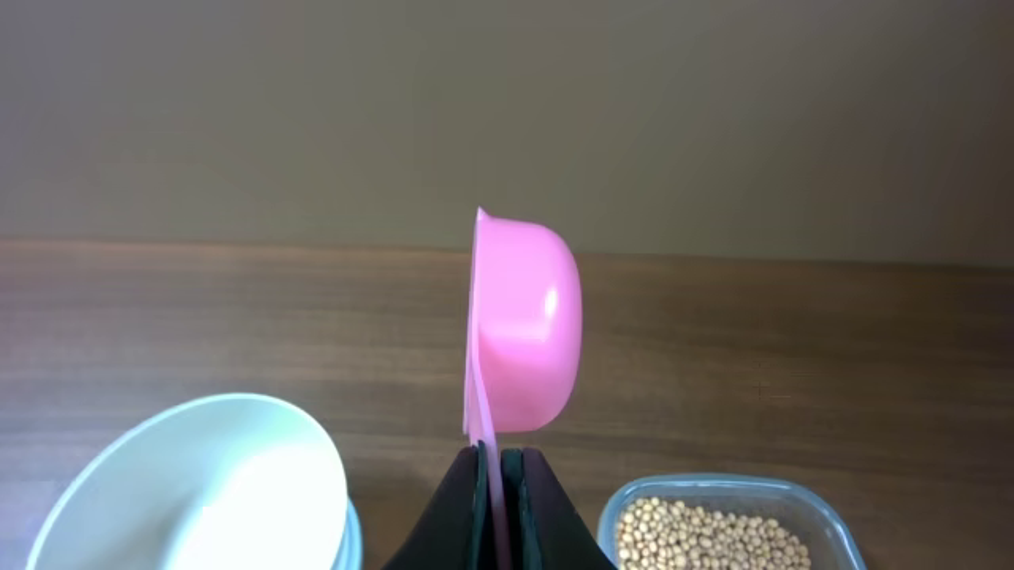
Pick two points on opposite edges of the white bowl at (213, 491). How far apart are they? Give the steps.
Actual size ≈ 16.0 cm
Opposite edges: (73, 482), (346, 482)
Apparent size = 346 - 73 = 273 px
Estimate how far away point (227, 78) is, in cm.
44.9
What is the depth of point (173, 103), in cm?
46.6
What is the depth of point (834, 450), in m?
0.442
